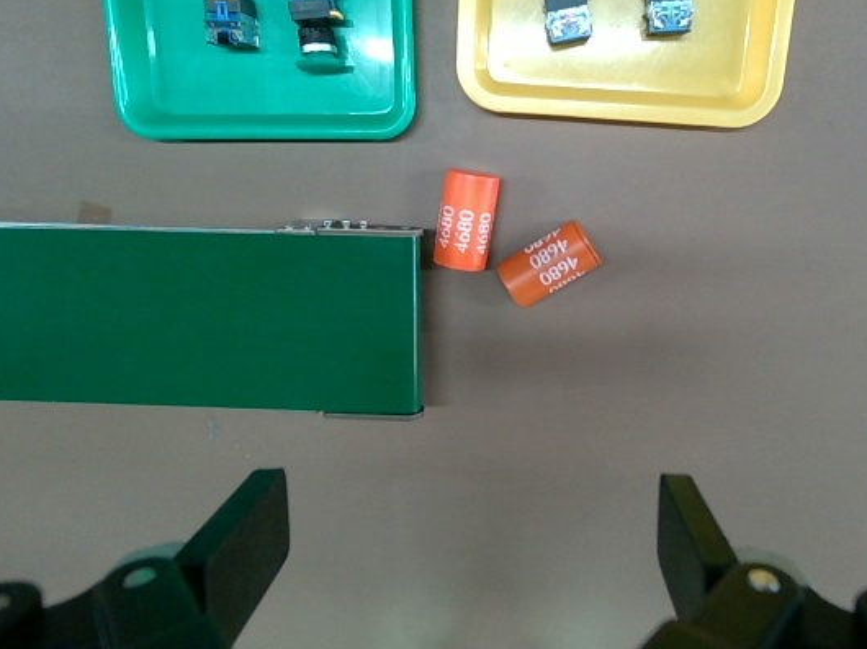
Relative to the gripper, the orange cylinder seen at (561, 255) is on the right.
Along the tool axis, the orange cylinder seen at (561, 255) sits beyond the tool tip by 37 centimeters.
